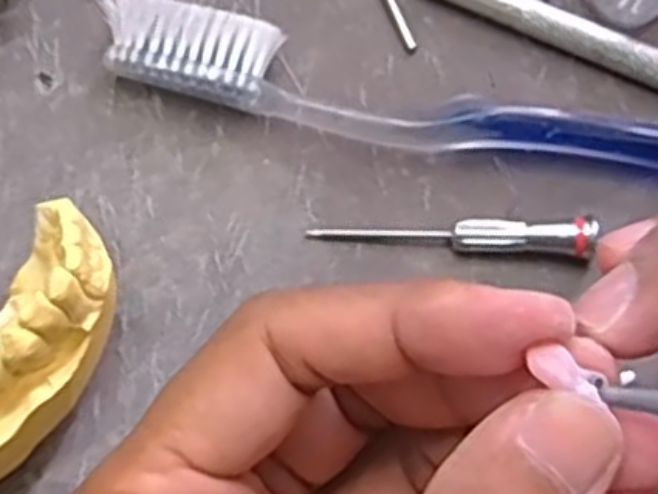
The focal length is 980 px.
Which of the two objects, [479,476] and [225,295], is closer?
[479,476]

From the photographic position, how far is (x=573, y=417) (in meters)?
0.14

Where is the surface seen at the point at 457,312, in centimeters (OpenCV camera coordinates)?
(1.8, 0.9, 14.1)

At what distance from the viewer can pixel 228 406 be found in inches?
5.86

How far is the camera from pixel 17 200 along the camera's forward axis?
0.21m

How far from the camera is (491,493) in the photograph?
134 mm

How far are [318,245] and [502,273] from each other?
0.04 meters

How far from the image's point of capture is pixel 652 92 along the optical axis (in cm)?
22.3

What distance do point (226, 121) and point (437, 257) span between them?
55 millimetres

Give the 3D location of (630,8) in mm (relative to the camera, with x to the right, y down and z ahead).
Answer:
(69, -54, 223)

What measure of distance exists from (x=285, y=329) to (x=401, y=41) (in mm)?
100

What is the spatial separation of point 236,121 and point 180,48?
20mm

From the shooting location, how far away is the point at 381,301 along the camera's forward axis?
14.5 centimetres

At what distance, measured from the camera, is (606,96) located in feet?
0.73

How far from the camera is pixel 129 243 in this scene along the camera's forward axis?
209mm

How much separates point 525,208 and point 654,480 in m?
0.08

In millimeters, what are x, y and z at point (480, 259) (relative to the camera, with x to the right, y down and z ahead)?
(32, 2, 211)

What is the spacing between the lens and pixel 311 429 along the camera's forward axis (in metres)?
0.17

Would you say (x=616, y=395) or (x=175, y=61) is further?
(x=175, y=61)

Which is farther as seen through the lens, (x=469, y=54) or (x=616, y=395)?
(x=469, y=54)

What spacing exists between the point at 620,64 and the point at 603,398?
104 millimetres
